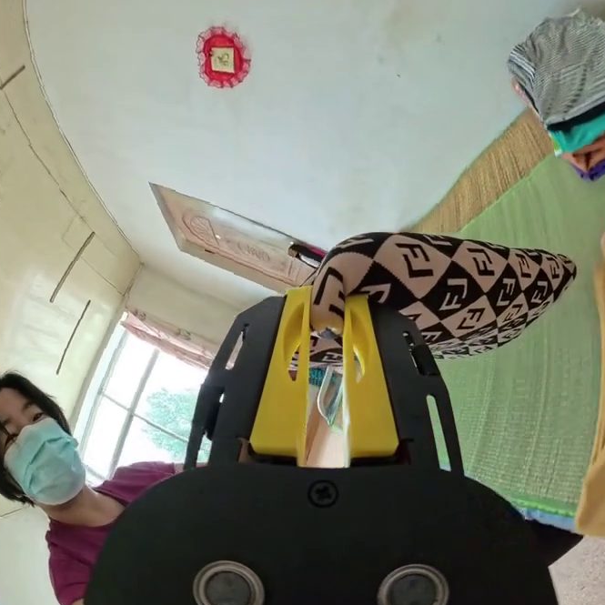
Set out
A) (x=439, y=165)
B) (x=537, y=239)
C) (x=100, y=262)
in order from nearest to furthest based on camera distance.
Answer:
(x=537, y=239)
(x=439, y=165)
(x=100, y=262)

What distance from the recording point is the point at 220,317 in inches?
149.12

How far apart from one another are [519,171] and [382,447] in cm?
105.6

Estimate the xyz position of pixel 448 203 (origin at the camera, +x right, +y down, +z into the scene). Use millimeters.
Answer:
(723, -498, 1095)

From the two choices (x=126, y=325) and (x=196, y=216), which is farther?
(x=126, y=325)

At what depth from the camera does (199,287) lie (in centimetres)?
373.1

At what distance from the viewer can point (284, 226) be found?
5.962ft

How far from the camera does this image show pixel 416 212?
1.305 meters

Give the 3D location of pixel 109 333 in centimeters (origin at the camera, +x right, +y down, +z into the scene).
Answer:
(-304.4, 48.4, 342.7)

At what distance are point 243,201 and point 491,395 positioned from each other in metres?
1.773

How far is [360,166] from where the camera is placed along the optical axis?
1.175 m

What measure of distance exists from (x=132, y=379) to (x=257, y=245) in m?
3.216

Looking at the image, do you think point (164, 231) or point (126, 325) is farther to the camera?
point (126, 325)

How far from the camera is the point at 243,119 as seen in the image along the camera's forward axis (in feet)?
3.666

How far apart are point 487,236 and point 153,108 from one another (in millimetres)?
1868

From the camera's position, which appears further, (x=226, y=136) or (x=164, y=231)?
(x=164, y=231)

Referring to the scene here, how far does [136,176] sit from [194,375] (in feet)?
9.543

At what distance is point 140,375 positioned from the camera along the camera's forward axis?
3.608 metres

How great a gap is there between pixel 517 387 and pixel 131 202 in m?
3.098

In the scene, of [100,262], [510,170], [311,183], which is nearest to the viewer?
[510,170]

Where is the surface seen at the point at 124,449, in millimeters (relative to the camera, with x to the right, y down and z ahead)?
(-2969, 2377, 3268)

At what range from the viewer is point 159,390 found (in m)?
3.609

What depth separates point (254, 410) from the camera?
6.9 centimetres
